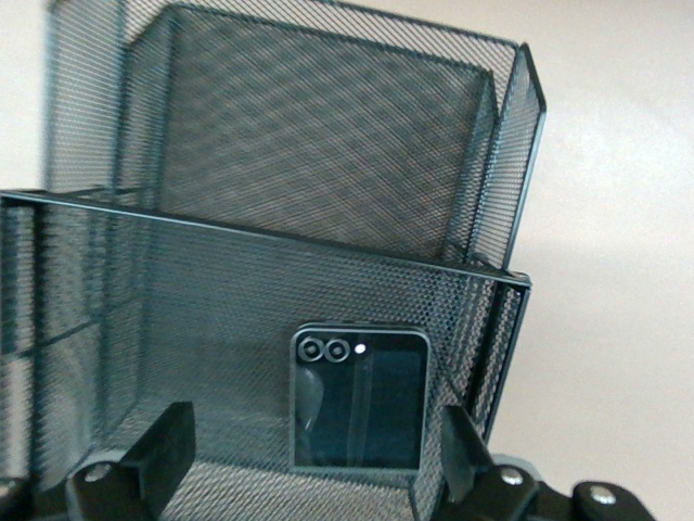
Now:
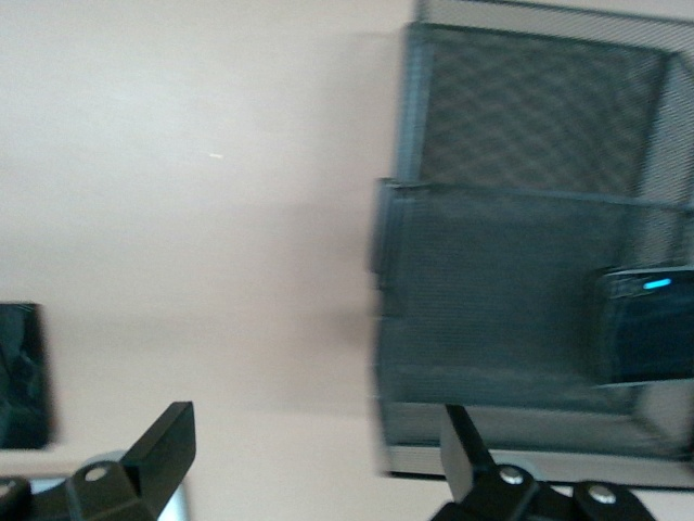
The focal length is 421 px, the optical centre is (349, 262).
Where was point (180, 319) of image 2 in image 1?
out of view
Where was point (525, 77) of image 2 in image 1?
[314, 79]
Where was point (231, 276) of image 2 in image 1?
out of view
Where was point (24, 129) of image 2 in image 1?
out of view
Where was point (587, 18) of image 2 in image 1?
[387, 19]
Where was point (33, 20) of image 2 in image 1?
out of view
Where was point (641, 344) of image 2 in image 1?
[337, 421]
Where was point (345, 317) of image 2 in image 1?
hidden
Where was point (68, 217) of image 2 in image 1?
out of view
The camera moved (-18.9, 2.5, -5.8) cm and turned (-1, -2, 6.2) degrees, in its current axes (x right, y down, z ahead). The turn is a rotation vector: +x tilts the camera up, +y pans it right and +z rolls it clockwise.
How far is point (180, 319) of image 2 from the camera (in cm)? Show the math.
Match in image 1: out of view, so can't triangulate
Depth ≈ 41.9 cm
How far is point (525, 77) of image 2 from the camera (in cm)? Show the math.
Match in image 1: (314, 79)
Lens distortion: small
Corrected for the turn = (314, 79) rotated by (1, 2, -6.2) degrees = (308, 75)
Shift in x = 308 - 525 = -217 px
Pixels from centre = 308 - 349 = -41 px
Depth = (focal length · move right - pixels from centre · move ahead) / shift = (421 · (-18.9) - (-41) · (-5.8)) / (-217) = (-7956.9 - 237.8) / (-217) = -8194.7 / (-217) = 37.8 cm
